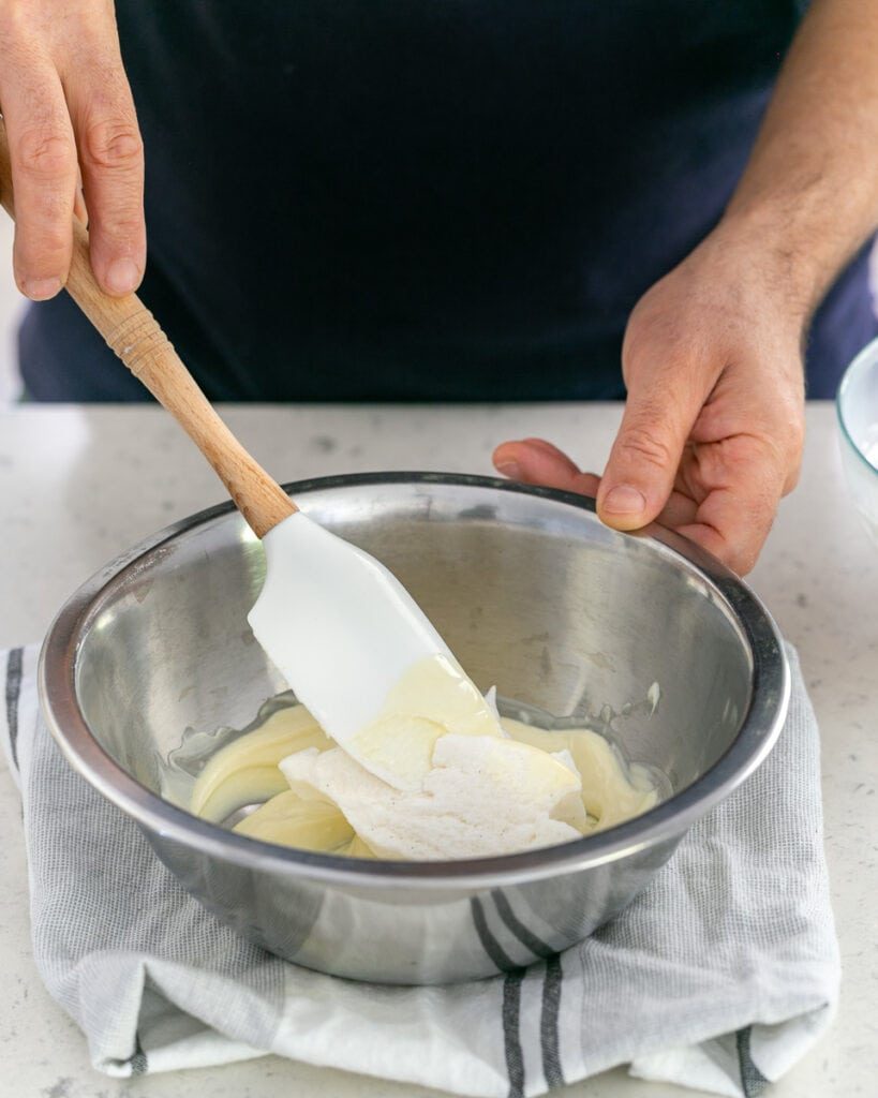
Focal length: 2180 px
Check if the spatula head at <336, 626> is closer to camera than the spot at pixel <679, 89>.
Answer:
yes
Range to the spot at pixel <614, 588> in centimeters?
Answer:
79.1 cm
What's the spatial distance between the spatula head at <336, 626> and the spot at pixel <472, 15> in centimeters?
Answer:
30.7 cm
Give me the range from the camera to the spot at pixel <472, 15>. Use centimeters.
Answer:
91.5 cm
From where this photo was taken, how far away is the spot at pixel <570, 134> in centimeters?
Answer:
95.6 cm
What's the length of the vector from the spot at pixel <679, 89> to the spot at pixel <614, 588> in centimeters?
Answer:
27.4 cm
